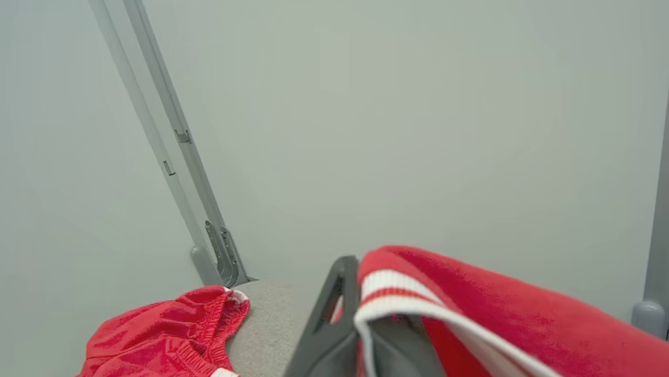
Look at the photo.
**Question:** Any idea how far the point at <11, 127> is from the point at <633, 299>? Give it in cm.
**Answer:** 104.8 cm

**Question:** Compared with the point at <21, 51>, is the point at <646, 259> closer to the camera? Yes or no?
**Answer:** yes

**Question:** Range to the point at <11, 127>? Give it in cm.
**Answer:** 78.4 cm

